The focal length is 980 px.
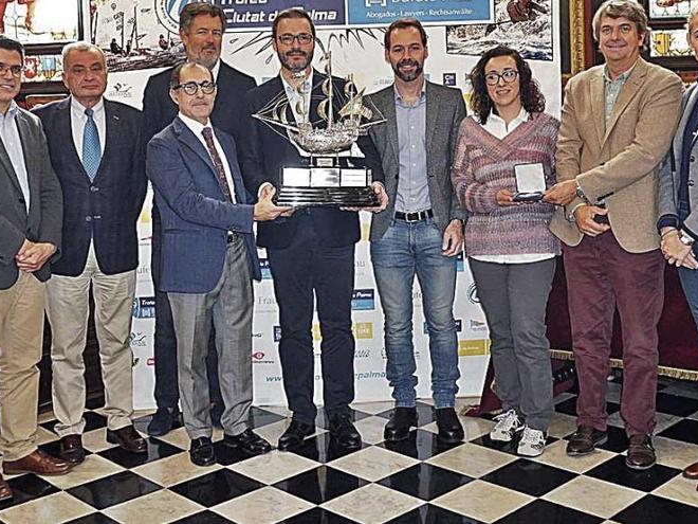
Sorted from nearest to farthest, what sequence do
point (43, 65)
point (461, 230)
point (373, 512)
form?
point (373, 512), point (461, 230), point (43, 65)

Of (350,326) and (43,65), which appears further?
(43,65)

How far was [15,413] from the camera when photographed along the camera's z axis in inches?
146

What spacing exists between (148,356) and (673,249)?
97.4 inches

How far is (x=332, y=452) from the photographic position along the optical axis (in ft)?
13.1

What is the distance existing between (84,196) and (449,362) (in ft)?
5.40

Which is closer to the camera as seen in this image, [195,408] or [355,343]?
[195,408]

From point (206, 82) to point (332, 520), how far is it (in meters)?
1.68

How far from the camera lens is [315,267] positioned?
3.98 m

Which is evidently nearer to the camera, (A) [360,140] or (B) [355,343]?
(A) [360,140]

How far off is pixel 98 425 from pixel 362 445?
1260 millimetres

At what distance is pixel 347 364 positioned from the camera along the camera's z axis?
4094mm

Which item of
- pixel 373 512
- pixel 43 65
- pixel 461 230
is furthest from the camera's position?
pixel 43 65

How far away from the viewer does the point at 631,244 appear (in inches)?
143

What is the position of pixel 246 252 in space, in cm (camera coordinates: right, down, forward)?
(-41, -4, 392)

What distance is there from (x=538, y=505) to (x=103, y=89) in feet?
7.57

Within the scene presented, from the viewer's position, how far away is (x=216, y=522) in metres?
3.33

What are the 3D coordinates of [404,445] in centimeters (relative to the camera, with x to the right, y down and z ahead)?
(23, 76, 407)

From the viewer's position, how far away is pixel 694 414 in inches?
174

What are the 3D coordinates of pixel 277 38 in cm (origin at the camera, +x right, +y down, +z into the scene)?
(-28, -89, 389)

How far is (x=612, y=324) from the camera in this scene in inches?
167

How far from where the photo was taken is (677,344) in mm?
4252

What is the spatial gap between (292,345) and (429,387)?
989 millimetres
